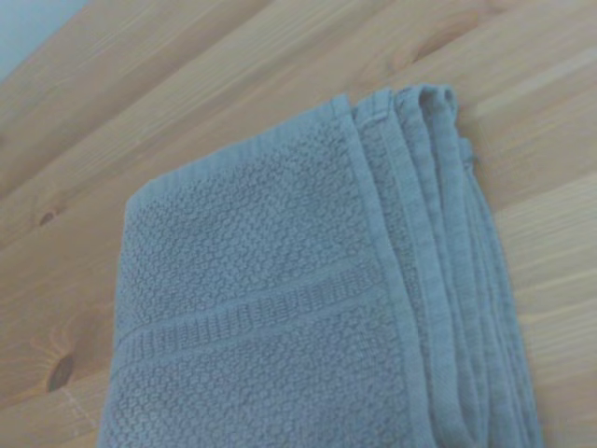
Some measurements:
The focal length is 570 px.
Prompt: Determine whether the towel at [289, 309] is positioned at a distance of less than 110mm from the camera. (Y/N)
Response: N

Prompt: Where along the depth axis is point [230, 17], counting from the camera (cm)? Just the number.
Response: 37.3

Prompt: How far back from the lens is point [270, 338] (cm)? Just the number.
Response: 23.1

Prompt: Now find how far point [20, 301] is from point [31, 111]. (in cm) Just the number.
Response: 18.1

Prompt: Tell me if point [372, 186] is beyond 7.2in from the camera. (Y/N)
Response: Y

